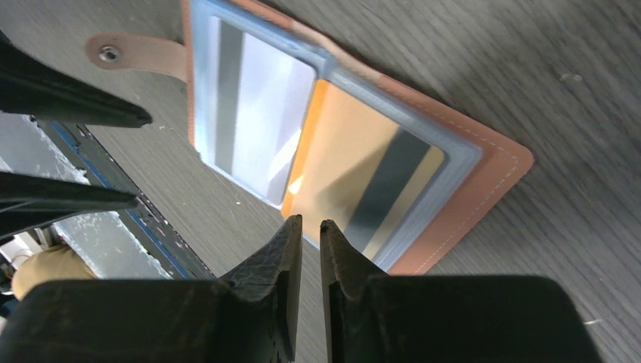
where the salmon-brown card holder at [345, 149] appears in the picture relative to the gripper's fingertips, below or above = above
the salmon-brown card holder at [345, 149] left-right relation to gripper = right
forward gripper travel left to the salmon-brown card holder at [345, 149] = 0.015 m
